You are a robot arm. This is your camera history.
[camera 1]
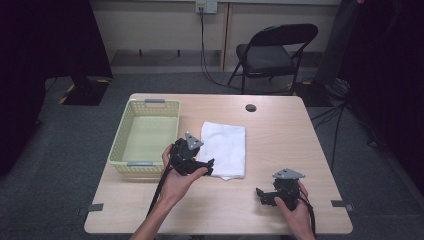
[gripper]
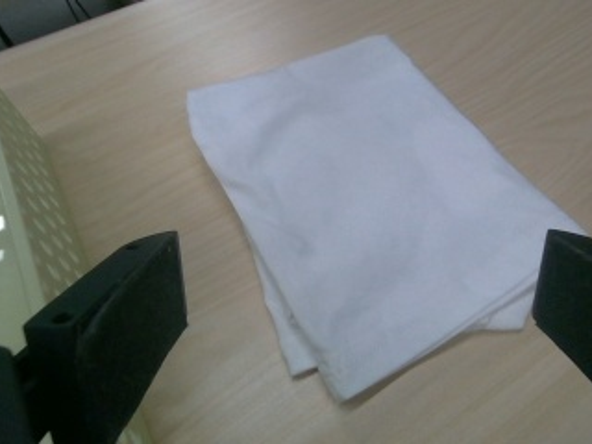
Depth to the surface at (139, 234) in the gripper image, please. About 256 millimeters
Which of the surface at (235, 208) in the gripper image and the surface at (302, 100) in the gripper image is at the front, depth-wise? The surface at (235, 208) in the gripper image
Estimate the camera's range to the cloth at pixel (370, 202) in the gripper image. About 239 millimeters
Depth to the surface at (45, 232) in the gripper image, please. About 197 millimeters
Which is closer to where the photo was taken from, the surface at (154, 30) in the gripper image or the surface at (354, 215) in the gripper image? The surface at (354, 215) in the gripper image
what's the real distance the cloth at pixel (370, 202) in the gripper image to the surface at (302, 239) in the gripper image About 48 millimeters
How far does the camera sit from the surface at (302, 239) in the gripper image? About 228 millimeters
